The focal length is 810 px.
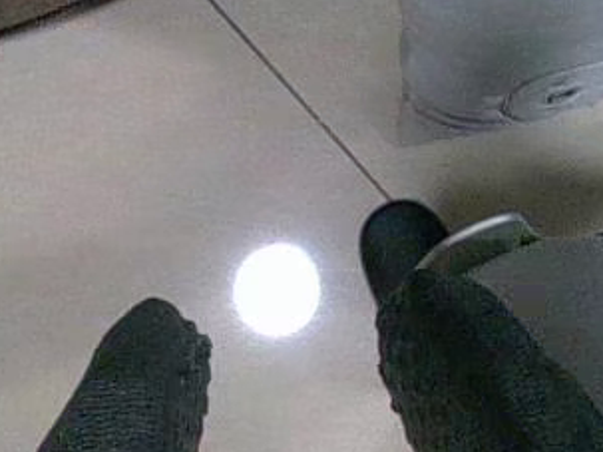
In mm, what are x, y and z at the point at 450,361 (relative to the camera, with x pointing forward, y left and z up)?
(81, -15, -14)

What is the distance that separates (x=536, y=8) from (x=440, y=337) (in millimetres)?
366

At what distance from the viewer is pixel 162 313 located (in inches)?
3.73

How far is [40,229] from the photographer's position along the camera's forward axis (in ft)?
2.054

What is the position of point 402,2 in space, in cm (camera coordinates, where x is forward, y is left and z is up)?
(47.1, -5.6, 12.6)

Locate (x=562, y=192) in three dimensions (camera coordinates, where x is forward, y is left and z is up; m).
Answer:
(0.616, -0.191, 0.024)

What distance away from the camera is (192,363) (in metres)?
0.089

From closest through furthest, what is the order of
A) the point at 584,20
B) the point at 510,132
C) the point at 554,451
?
1. the point at 554,451
2. the point at 584,20
3. the point at 510,132

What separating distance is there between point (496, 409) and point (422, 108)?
1.695ft

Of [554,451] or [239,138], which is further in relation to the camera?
[239,138]

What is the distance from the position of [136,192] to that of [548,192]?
0.311 m

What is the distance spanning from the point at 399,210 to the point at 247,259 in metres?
0.120

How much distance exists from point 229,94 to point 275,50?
0.155 ft

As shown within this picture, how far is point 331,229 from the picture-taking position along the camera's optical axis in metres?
0.617

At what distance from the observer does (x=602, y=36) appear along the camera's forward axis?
0.461m

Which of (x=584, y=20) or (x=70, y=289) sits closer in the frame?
(x=584, y=20)

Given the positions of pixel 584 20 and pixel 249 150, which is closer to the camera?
pixel 584 20

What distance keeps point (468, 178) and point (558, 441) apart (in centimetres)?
56.2

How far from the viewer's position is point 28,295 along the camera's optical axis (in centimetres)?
62.9

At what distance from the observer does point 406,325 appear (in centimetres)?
9.2

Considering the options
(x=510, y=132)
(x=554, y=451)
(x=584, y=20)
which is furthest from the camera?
(x=510, y=132)

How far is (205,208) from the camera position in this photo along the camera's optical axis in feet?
2.035

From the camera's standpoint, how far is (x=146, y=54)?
2.016ft
